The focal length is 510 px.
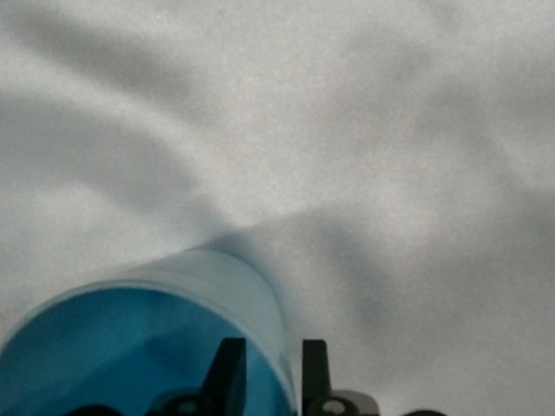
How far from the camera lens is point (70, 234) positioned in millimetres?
199

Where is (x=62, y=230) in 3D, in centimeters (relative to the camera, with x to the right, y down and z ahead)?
(-8.1, 0.8, 19.9)

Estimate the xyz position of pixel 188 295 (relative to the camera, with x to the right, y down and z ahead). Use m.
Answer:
(-0.022, 0.022, 0.131)

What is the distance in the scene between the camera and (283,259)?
0.645ft

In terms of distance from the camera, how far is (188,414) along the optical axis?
0.118 m

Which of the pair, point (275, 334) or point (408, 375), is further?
point (408, 375)

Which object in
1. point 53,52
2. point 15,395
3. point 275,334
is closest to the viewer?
point 15,395

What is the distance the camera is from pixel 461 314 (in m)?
0.196

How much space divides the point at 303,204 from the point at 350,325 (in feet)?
0.167

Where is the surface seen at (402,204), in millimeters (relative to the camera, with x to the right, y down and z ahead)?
(47, -2, 192)

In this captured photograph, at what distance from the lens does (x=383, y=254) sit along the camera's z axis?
0.195m

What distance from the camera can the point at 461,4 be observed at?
0.596 feet

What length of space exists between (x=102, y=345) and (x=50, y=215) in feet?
0.200

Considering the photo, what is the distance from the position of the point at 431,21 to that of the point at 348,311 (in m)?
0.113

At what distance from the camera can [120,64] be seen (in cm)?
18.5

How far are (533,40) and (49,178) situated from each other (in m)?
0.187

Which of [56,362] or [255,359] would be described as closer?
[56,362]

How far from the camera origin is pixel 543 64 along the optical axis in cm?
18.4

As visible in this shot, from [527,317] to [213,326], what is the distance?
0.122 meters

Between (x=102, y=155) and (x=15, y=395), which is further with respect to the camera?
(x=102, y=155)

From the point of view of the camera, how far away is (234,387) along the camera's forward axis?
0.463 feet

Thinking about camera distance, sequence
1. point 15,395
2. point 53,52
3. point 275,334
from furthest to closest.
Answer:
point 53,52, point 275,334, point 15,395

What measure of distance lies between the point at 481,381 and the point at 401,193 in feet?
0.265
